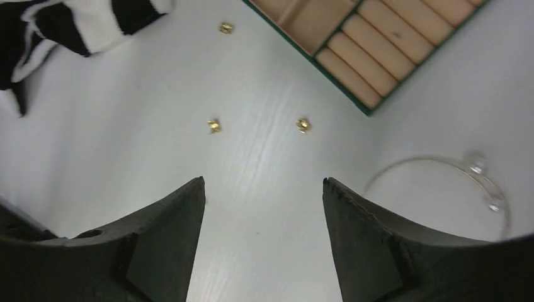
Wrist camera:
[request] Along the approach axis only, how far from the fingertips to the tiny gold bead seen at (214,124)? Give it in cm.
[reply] Close to 12.1 cm.
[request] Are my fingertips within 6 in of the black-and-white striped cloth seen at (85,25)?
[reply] No
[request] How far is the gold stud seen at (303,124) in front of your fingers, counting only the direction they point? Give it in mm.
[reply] 100 mm more.
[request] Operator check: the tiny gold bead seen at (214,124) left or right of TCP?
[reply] The tiny gold bead seen at (214,124)? left.
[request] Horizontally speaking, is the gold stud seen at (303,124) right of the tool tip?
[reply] Yes
